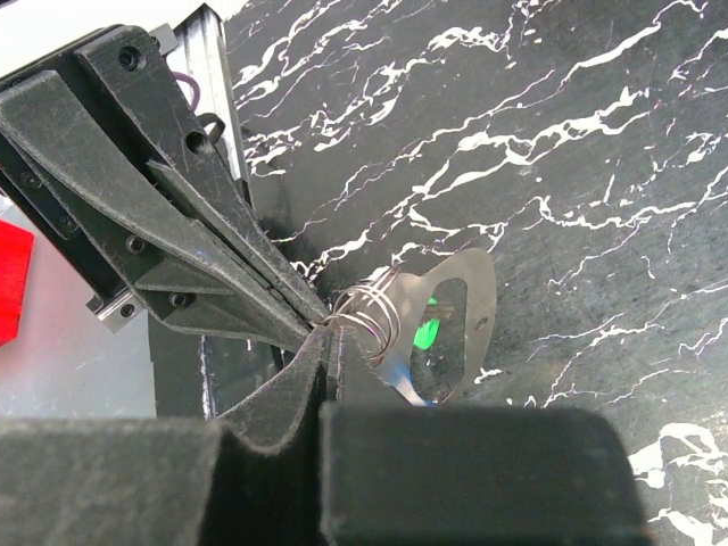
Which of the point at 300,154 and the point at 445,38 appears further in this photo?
the point at 300,154

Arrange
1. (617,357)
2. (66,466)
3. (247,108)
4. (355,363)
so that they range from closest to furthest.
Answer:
1. (66,466)
2. (355,363)
3. (617,357)
4. (247,108)

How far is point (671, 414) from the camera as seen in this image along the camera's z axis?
229mm

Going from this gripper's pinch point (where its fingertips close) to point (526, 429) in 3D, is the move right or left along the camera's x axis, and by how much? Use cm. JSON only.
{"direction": "right", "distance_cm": 2.0}

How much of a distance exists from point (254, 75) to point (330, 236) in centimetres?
23.4

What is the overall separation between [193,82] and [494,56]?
35.1cm

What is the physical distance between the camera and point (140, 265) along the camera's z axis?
18.4 centimetres

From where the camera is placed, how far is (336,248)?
1.203ft

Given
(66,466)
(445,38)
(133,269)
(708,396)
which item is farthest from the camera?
(445,38)

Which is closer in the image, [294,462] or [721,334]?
[294,462]

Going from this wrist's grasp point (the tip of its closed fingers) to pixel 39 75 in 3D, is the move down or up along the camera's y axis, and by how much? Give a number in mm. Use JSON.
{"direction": "up", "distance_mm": 77}

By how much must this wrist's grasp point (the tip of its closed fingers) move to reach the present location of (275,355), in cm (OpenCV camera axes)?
(-5.6, 4.2, 21.4)

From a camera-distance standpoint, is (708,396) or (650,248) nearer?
(708,396)

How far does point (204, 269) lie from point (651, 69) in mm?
290

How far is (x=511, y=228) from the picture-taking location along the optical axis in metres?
0.304

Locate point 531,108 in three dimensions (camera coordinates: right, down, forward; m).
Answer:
(0.111, -0.109, 0.328)

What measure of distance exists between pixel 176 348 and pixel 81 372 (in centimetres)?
13.2

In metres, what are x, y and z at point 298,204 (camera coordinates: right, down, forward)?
(-0.053, -0.056, 0.403)

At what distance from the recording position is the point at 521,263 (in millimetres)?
292

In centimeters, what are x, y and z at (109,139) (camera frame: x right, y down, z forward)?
(-8.0, -4.2, 15.3)

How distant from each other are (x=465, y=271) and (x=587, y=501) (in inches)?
11.09

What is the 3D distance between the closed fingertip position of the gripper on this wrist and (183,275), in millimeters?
69

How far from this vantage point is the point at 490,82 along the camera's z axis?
352 mm

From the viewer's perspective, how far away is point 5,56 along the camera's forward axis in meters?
0.148

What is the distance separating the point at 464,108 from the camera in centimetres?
35.5

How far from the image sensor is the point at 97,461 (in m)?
0.031
